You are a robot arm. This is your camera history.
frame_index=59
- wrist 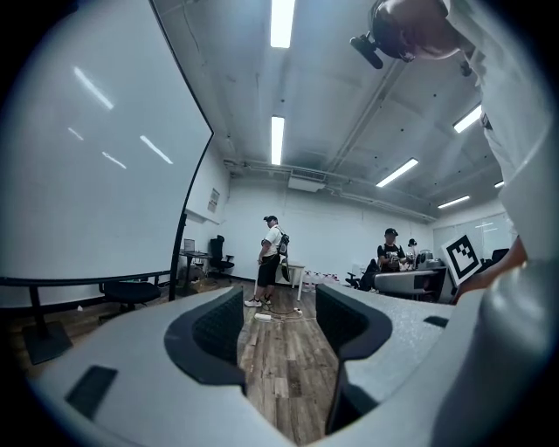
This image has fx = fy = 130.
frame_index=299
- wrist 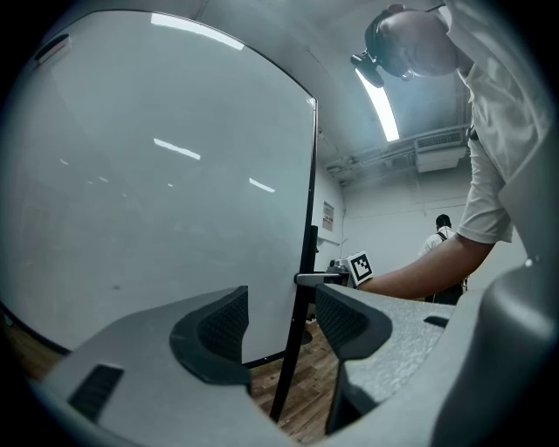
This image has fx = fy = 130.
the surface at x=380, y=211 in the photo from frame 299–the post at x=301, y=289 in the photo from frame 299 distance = 11 feet
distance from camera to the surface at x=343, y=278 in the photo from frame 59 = 12 feet
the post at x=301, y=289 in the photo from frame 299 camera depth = 1 foot
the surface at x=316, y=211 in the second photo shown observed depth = 8 feet
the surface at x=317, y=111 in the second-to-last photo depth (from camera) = 7 feet
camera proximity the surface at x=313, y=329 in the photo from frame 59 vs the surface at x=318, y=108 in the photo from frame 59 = The surface at x=313, y=329 in the photo from frame 59
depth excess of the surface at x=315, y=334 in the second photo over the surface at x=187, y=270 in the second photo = 5 feet
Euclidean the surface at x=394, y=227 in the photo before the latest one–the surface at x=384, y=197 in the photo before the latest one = 4 feet
